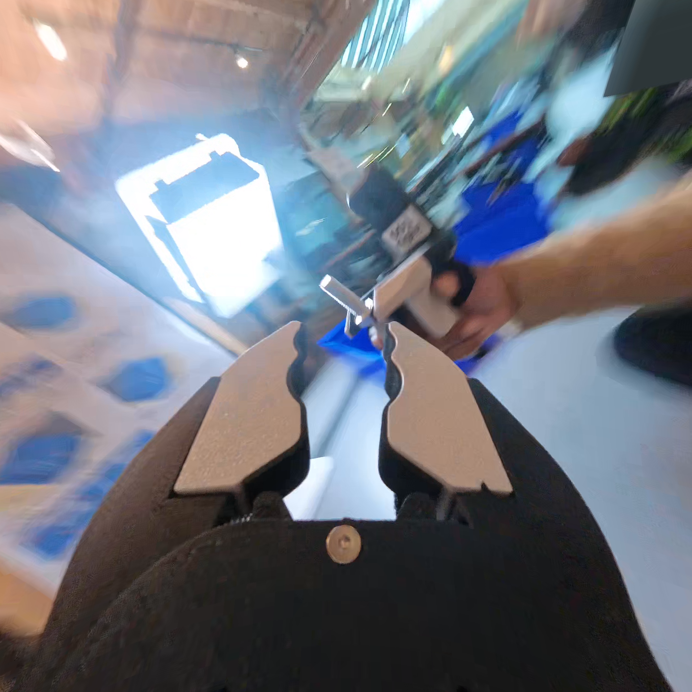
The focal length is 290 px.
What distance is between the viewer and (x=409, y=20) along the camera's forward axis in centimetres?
445.5

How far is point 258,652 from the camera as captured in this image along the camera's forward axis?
39mm

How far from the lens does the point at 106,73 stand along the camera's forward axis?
8.812 ft

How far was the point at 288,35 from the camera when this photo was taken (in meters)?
3.867

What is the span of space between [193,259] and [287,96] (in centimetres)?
564.6

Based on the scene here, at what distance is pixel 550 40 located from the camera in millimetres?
1756

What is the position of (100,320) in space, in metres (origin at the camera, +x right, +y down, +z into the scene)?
(-0.323, -0.033, 0.381)

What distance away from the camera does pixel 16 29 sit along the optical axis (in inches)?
82.01

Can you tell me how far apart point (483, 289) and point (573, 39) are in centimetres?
251.4

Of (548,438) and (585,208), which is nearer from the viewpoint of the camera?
(548,438)

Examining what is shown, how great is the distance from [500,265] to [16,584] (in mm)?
487

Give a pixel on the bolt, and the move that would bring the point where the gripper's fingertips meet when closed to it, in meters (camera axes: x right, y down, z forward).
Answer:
(338, 297), offset (-0.004, -0.021, 0.034)

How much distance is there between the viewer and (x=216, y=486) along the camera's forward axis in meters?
0.062

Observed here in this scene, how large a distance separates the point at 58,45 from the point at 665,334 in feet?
13.318

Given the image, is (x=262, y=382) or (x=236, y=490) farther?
(x=262, y=382)

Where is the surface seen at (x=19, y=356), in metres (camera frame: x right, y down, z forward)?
(-0.355, 0.011, 0.316)

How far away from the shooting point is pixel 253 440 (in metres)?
0.073
